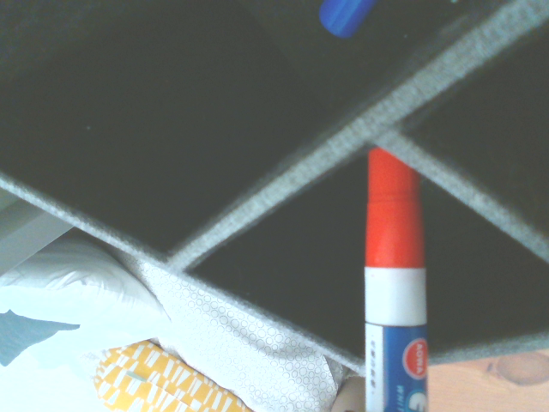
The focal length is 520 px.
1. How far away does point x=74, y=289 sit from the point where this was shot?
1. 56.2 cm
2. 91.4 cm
2
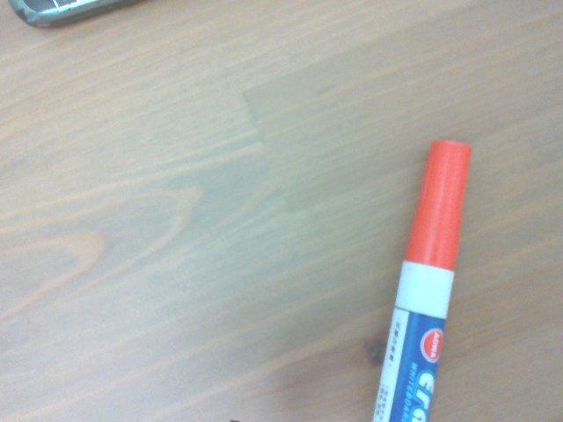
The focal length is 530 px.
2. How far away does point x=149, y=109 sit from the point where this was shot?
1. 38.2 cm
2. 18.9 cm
2
